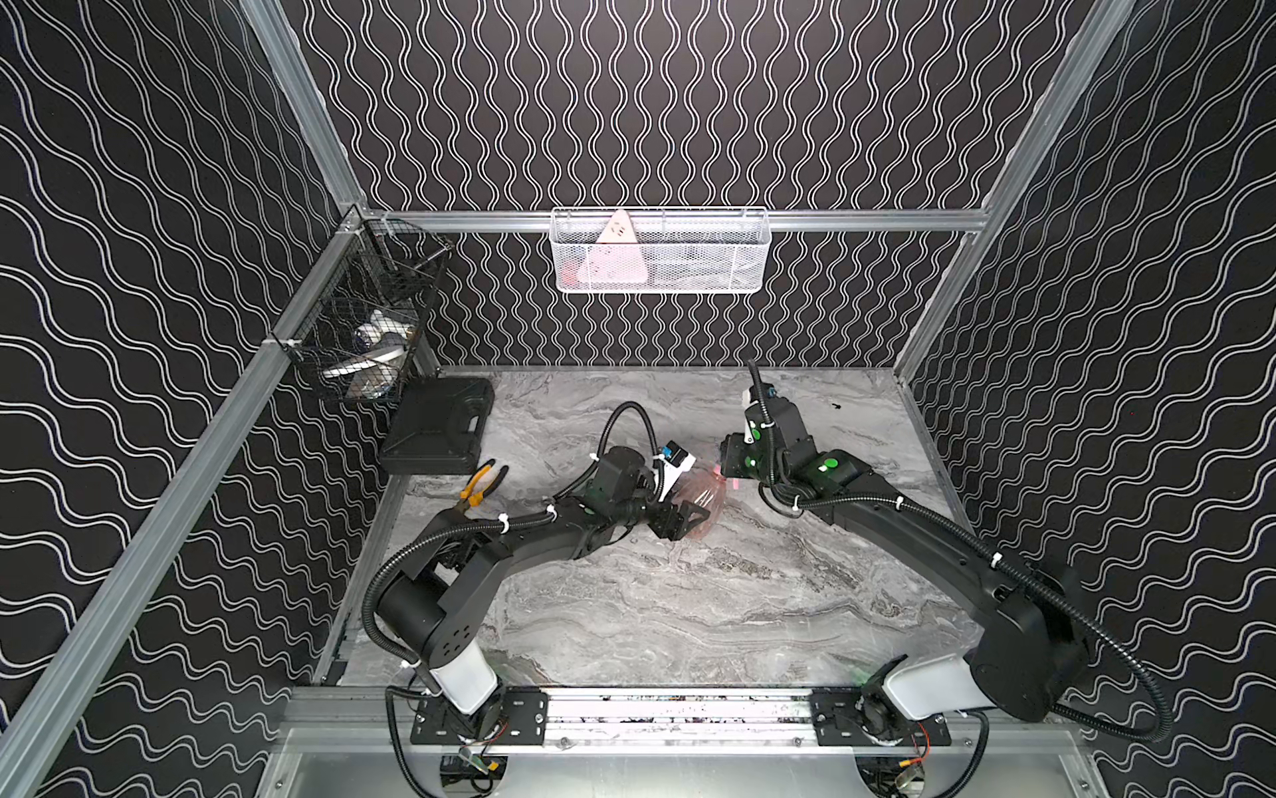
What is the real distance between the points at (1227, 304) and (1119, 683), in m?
0.509
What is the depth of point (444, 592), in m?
0.469
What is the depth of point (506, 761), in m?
0.722
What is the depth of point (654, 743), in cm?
75.0
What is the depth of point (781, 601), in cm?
87.9
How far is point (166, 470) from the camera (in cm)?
56.9
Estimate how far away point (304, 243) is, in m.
0.815
